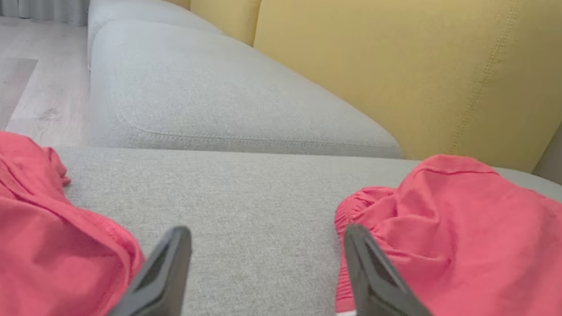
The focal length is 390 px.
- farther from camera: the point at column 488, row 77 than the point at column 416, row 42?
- Nope
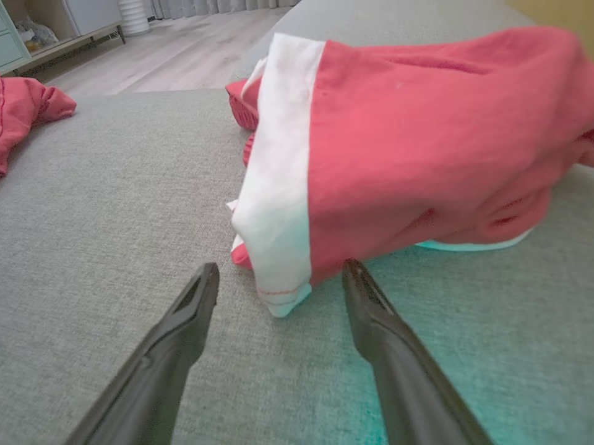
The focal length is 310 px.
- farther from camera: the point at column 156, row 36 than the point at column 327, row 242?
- Yep
